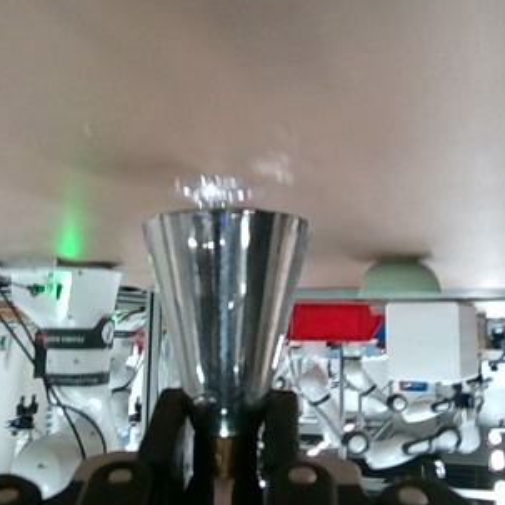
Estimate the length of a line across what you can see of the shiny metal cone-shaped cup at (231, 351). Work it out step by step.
True size ≈ 4.9 cm
Edges: (224, 209), (235, 433)
Apparent size = √((235 − 224)² + (433 − 209)²) = 224 px
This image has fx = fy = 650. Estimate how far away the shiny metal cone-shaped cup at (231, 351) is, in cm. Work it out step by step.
Distance from the camera = focal length × true size ÷ apparent size = 650 × 4.9 ÷ 224 = 14.2 cm
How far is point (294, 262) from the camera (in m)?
0.150
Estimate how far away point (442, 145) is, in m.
0.397
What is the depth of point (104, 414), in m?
1.133
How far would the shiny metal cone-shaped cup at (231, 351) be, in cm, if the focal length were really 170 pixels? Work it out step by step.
Distance from the camera = focal length × true size ÷ apparent size = 170 × 4.9 ÷ 224 = 3.7 cm
